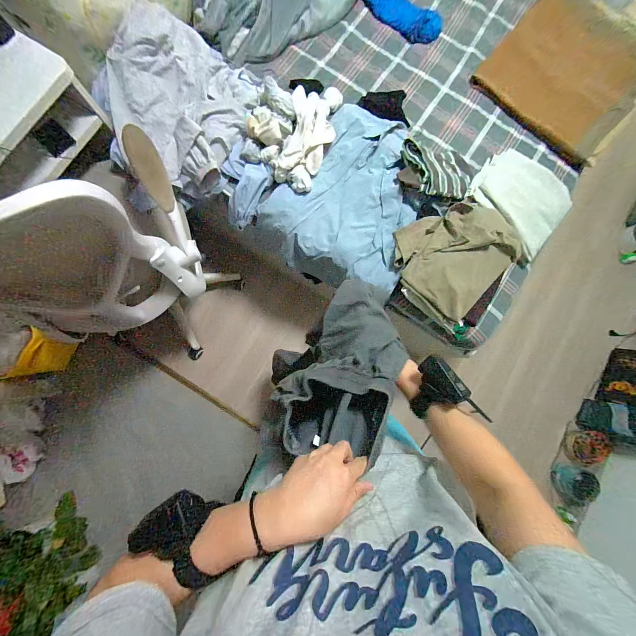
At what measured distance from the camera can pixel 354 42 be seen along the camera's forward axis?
3.319 feet

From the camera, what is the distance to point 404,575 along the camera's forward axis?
244mm

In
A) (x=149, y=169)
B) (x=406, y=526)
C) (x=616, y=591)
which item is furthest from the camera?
(x=149, y=169)

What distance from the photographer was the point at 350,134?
0.887m

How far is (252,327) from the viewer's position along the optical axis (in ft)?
4.353

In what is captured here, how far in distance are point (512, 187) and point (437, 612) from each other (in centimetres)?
101.9

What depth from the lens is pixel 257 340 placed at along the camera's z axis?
1.330 m

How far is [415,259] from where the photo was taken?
2.635ft

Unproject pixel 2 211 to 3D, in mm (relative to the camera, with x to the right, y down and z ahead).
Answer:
(-404, -137, 361)

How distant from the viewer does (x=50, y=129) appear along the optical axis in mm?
724

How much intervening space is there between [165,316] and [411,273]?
1094mm

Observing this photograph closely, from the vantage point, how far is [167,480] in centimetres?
125.9

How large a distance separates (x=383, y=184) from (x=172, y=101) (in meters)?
0.688

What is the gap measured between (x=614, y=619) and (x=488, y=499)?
0.132m

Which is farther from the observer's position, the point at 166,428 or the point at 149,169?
the point at 166,428

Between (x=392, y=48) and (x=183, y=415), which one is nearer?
(x=392, y=48)

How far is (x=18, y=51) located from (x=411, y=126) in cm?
105.1

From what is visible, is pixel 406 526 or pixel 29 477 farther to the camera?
pixel 29 477

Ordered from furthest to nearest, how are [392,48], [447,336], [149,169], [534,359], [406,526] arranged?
[534,359] > [392,48] > [447,336] > [149,169] > [406,526]

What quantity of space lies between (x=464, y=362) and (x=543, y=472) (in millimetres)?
627

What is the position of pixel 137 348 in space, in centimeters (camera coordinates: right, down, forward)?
(-81.7, 13.7, 127.8)

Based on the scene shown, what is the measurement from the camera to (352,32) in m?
1.014

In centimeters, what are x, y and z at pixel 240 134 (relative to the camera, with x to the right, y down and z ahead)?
(-24.2, -57.2, 87.7)
